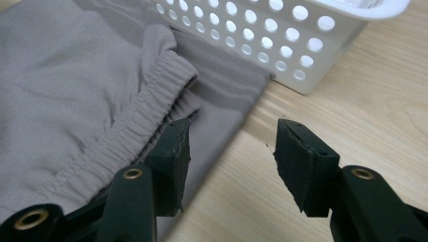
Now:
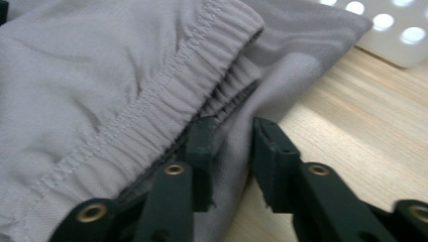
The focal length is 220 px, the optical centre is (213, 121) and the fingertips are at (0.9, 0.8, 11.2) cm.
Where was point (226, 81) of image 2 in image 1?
[175, 111]
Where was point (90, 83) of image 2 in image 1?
[76, 117]
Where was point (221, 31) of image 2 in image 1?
[167, 79]
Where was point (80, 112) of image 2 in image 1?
[69, 139]
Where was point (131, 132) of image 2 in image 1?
[107, 151]
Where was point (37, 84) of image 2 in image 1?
[35, 119]
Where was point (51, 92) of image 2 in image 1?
[47, 125]
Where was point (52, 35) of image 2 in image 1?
[46, 81]
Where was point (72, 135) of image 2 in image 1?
[64, 156]
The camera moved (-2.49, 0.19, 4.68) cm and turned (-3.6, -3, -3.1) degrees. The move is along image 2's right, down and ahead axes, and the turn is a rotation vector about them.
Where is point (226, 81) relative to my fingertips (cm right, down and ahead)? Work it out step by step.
In image 1: (175, 111)
Lens distortion: small
Corrected for the turn = (175, 111) rotated by (3.6, 3, 3.1) degrees = (188, 95)
Parallax in x = 188 - 226 = -38 px
Pixels from centre = 188 - 213 = -25 px
Depth = (focal length * move right - pixels from centre * move ahead) / parallax = (220 * (-2.49) - (-25) * 4.68) / (-38) = (-547.8 - (-117)) / (-38) = -430.8 / (-38) = 11.3 cm
Right of the camera = (x - centre x) * depth / focal length = (226 - 213) * 11.3 / 220 = 0.7 cm
Down from the camera = (y - centre y) * depth / focal length = (81 - 121) * 11.3 / 220 = -2.1 cm
Offset = (right, down, depth) - fingertips = (0.7, -2.1, 11.3) - (0.9, 0.8, 11.2) = (-0.2, -2.9, 0.1) cm
Between the fingers? no
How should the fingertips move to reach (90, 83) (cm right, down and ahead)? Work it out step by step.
In image 1: (76, 117)
Lens distortion: small
Corrected for the turn = (76, 117) rotated by (3.6, 3, 3.1) degrees = (92, 97)
Parallax in y = 97 - 83 = 14 px
Pixels from centre = 97 - 121 = -24 px
Depth = (focal length * move down - pixels from centre * move ahead) / parallax = (220 * 0.19 - (-24) * 4.68) / 14 = (41.8 - (-112.32)) / 14 = 154.12 / 14 = 11.0 cm
Right of the camera = (x - centre x) * depth / focal length = (90 - 213) * 11.0 / 220 = -6.2 cm
Down from the camera = (y - centre y) * depth / focal length = (83 - 121) * 11.0 / 220 = -1.9 cm
Offset = (right, down, depth) - fingertips = (-6.2, -1.9, 11.0) - (0.9, 0.8, 11.2) = (-7.1, -2.7, -0.2) cm
Between the fingers? no
